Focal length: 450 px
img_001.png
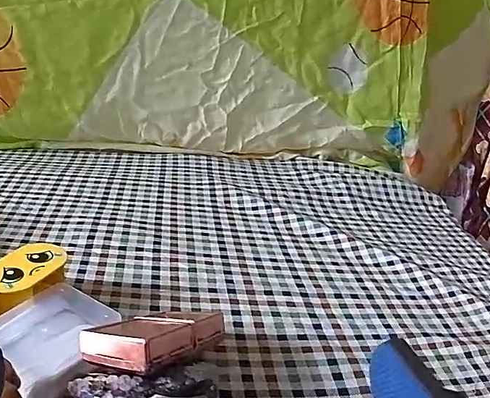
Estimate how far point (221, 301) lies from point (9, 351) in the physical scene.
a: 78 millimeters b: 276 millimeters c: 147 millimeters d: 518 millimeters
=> c: 147 millimeters
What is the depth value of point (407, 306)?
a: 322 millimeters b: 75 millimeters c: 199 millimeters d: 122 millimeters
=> a: 322 millimeters
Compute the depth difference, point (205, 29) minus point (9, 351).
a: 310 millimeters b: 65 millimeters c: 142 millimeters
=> a: 310 millimeters
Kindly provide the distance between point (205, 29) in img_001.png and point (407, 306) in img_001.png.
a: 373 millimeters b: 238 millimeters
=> a: 373 millimeters
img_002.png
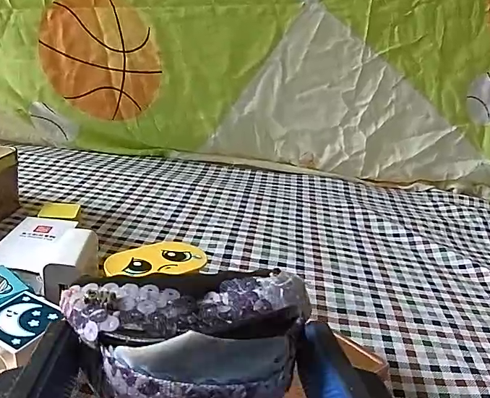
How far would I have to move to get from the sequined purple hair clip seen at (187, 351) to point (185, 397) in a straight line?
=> 11 millimeters.
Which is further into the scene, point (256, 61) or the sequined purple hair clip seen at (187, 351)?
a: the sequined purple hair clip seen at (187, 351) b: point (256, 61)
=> b: point (256, 61)
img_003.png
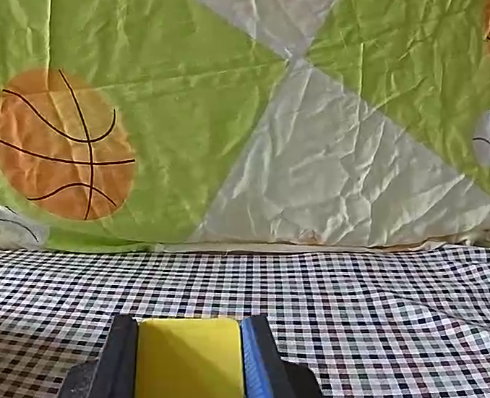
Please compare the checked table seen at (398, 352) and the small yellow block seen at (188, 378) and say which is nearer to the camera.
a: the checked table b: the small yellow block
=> b: the small yellow block
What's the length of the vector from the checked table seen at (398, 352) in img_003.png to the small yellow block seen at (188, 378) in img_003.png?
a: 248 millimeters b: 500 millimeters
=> a: 248 millimeters
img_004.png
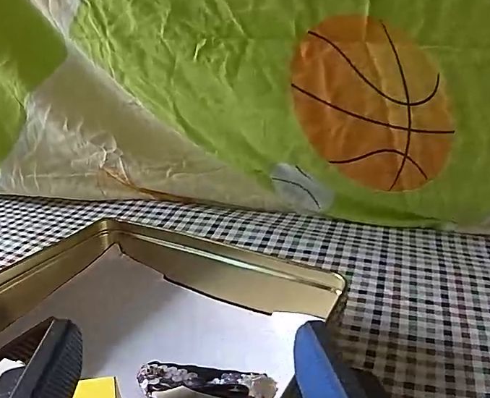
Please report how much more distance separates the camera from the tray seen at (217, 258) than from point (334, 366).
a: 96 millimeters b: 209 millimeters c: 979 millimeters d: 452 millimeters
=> b: 209 millimeters
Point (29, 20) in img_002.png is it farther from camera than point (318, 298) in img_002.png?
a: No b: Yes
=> b: Yes
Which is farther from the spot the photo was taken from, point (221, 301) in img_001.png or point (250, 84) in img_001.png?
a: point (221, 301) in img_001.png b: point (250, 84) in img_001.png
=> b: point (250, 84) in img_001.png
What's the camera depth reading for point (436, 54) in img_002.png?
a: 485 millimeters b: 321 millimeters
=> a: 485 millimeters
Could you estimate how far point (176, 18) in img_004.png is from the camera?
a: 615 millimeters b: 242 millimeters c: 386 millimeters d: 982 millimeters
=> c: 386 millimeters
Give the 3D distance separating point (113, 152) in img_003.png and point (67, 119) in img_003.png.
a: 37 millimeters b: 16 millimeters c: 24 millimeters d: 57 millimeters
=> d: 57 millimeters
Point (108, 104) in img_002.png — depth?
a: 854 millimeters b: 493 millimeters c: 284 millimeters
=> b: 493 millimeters
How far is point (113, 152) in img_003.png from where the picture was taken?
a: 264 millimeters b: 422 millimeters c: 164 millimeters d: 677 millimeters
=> b: 422 millimeters
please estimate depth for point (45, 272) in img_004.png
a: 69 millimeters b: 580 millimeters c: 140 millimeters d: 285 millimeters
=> d: 285 millimeters
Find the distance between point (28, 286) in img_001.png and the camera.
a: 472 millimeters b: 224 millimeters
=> b: 224 millimeters
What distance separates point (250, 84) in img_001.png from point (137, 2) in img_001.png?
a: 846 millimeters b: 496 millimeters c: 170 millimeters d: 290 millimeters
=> c: 170 millimeters
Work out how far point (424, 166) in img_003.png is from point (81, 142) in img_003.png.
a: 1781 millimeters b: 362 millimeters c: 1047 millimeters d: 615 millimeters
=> b: 362 millimeters
